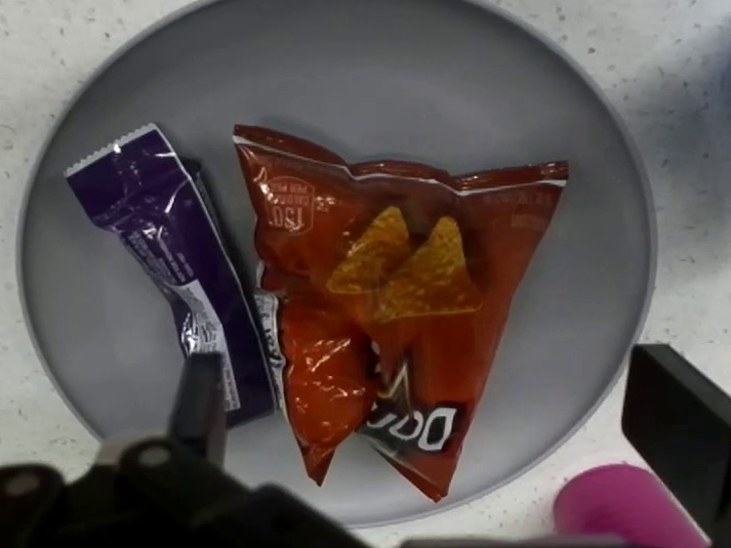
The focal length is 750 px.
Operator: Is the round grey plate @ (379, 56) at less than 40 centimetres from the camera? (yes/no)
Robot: Yes
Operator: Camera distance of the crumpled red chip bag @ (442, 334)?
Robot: Its depth is about 28.5 centimetres.
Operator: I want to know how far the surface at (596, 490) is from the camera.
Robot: Its depth is about 38.2 centimetres.
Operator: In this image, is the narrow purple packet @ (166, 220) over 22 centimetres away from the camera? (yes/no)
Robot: Yes
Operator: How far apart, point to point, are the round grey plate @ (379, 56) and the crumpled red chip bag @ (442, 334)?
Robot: That's roughly 10.6 centimetres.
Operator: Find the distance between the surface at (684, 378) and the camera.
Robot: Roughly 14.7 centimetres.
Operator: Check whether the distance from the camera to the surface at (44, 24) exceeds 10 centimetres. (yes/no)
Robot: Yes
